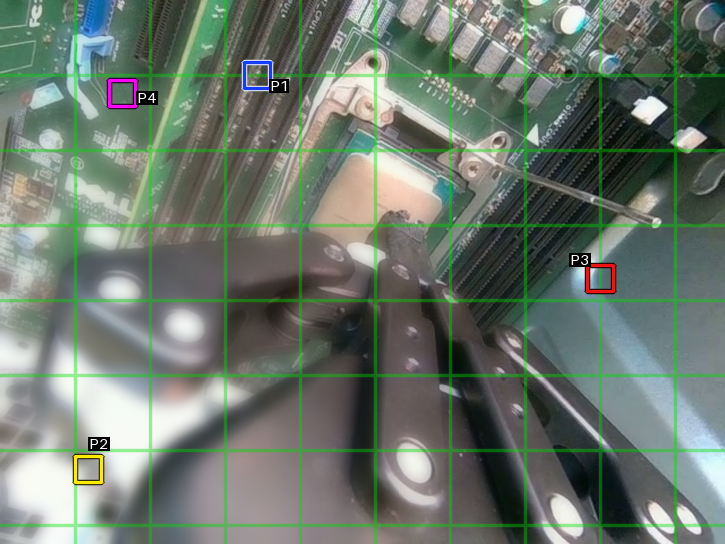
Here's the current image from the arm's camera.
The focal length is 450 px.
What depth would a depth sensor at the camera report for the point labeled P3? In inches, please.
7 inches

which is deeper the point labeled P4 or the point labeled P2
the point labeled P2

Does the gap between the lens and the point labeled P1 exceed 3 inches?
yes

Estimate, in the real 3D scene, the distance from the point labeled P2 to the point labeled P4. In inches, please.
8 inches

